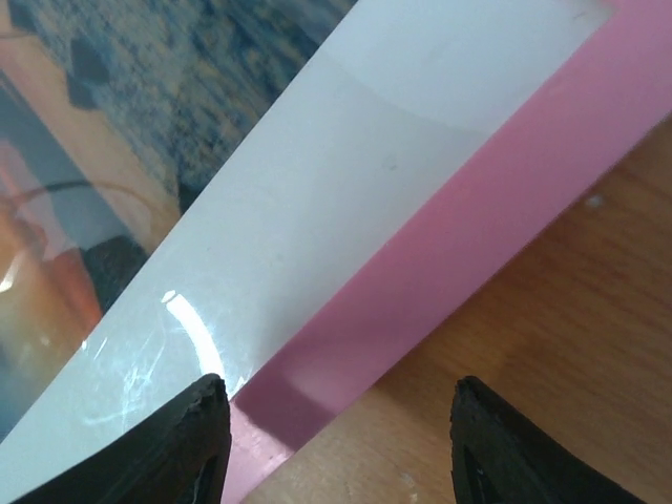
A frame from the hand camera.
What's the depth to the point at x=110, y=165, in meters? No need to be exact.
0.12 m.
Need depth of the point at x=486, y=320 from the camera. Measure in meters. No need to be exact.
0.10 m.
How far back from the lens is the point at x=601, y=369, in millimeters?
92 mm.
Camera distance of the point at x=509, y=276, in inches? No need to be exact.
4 in.
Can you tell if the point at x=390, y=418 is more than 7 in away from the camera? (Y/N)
N.
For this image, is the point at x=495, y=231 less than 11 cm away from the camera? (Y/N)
Y.
